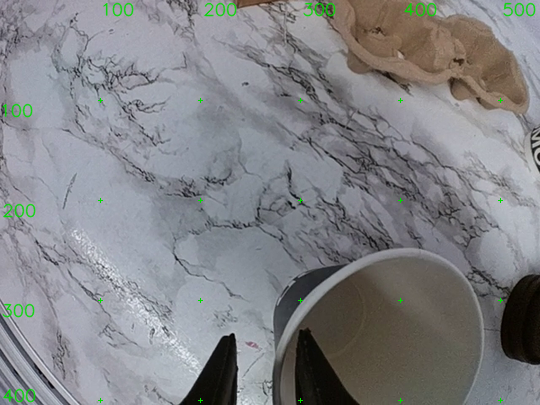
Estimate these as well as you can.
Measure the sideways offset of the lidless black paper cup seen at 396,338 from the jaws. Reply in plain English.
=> Compared with the fingertips, the lidless black paper cup seen at 396,338 sits off to the side by 0.067 metres to the right.
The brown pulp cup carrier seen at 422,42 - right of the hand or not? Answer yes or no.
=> yes
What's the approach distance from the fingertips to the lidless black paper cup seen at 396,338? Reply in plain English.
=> The along-axis distance from the fingertips to the lidless black paper cup seen at 396,338 works out to 0.021 metres.
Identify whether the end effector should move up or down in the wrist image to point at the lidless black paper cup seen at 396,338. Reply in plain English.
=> For pointing at the lidless black paper cup seen at 396,338, the required shift in the wrist image is down.
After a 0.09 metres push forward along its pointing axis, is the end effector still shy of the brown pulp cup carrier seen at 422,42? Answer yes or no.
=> yes
